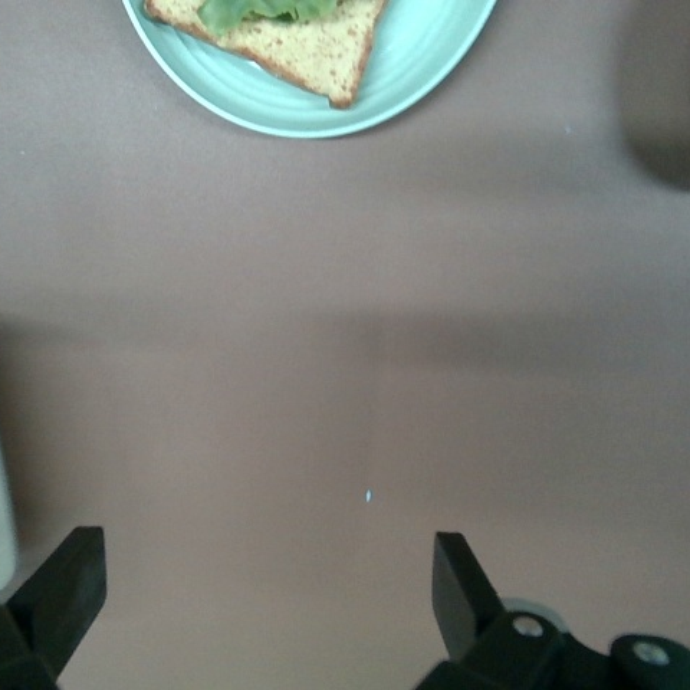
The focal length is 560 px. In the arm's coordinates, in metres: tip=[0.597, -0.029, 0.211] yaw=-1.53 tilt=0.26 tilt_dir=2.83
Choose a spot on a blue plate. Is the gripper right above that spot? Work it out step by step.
Blue plate: at (423, 36)
Going straight down, the gripper lands at: (318, 339)
Gap right in the picture ~ 0.057 m
Gap up in the picture ~ 0.172 m
Picture right, in the arm's axes = (cos(yaw), sin(yaw)) = (cos(-1.53), sin(-1.53)) = (0.041, -0.999)
Picture up, in the arm's axes = (-sin(yaw), cos(yaw)) = (0.999, 0.041)
Move = gap right * picture right + gap up * picture up = 0.057 * (0.041, -0.999) + 0.172 * (0.999, 0.041) = (0.174, -0.050) m
Goal = tip + move = (0.597, -0.029) + (0.174, -0.050) = (0.771, -0.079) m
Length of the move = sqrt(0.174**2 + (-0.050)**2) = 0.181 m
Lined up (within 0.02 m)? 0.181 >= 0.02, so no
